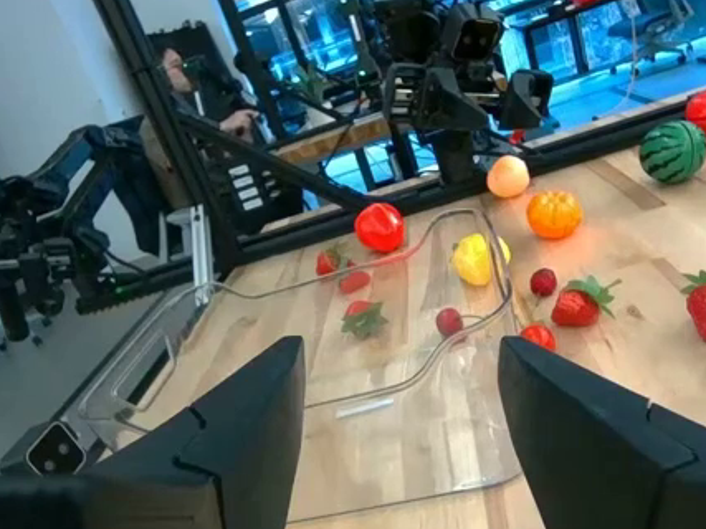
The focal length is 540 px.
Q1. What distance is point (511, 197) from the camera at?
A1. About 67.4 cm.

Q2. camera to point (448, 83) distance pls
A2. About 52.0 cm.

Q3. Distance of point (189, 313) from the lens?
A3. About 68.7 cm.

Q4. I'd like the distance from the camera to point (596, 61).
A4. About 323.4 cm.

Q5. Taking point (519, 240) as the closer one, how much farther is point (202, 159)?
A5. About 17.1 cm.

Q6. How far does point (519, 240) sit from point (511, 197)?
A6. About 13.4 cm.

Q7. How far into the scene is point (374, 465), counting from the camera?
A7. About 33.7 cm.

